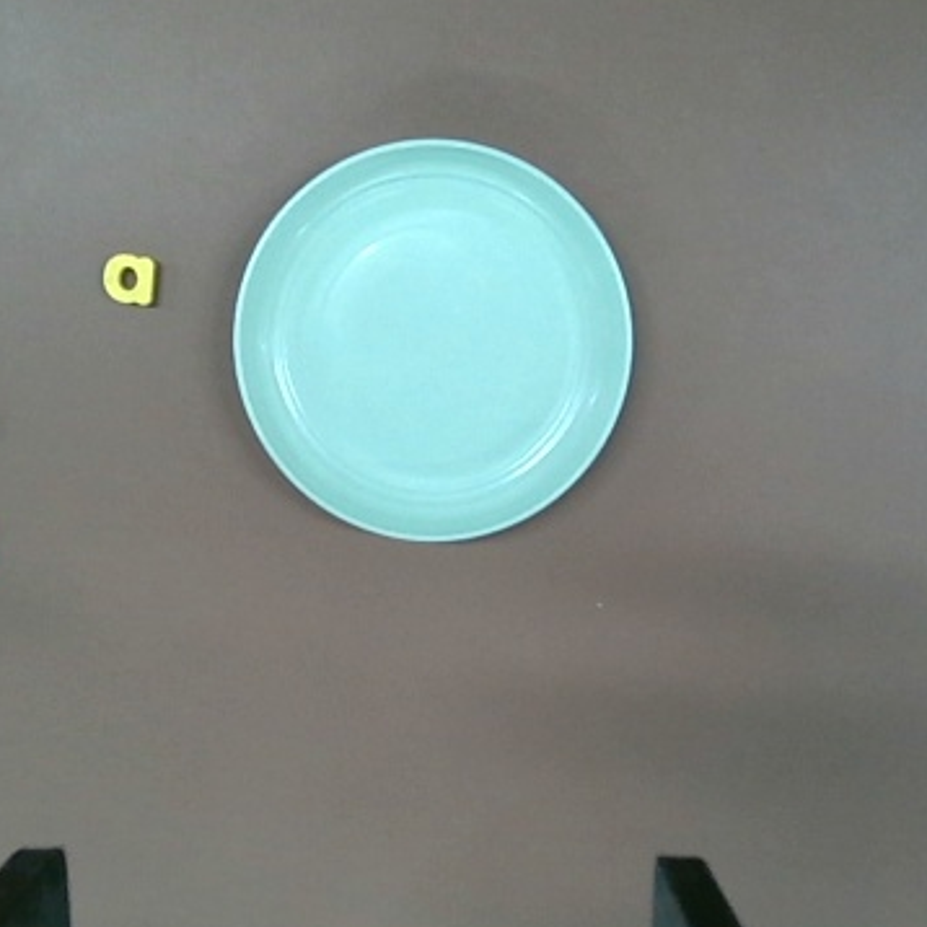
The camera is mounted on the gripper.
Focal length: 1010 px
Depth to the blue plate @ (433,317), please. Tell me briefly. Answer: Looks like 0.513 meters.
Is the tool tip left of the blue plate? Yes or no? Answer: yes
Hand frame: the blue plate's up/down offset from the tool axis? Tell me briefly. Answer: Nudge it 0.119 meters up.
